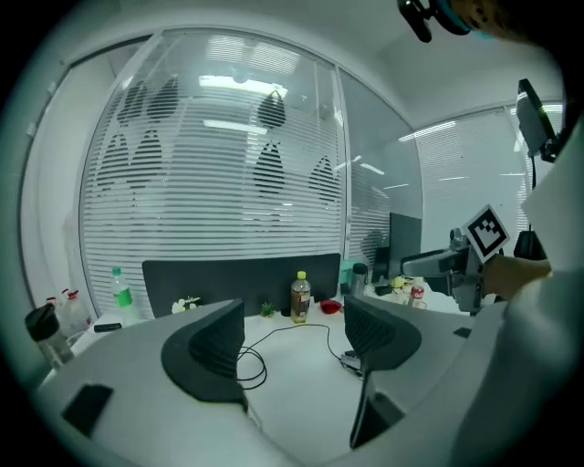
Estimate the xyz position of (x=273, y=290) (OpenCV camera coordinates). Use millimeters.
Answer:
(-77, 222, 507)

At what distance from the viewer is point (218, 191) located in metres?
0.465

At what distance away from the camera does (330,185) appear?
0.659 meters

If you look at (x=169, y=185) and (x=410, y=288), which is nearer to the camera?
(x=169, y=185)

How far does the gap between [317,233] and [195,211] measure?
516 mm

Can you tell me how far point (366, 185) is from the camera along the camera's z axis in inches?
29.69

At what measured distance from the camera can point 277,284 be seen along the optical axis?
51.1 centimetres

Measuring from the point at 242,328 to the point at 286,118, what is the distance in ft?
2.546

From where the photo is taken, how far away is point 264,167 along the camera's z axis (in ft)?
1.742

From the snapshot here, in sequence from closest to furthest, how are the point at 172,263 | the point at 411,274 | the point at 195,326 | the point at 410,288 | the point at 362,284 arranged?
1. the point at 195,326
2. the point at 411,274
3. the point at 172,263
4. the point at 362,284
5. the point at 410,288

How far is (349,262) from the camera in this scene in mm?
679

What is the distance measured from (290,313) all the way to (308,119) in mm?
923

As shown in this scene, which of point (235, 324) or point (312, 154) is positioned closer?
point (235, 324)

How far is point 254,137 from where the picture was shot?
50.2 centimetres

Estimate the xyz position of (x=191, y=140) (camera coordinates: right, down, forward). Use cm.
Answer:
(-39.7, -36.4, 40.1)

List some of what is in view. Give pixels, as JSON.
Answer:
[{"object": "mouse", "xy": [351, 358]}]

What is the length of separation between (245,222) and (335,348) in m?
0.540

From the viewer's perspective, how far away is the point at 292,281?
537mm
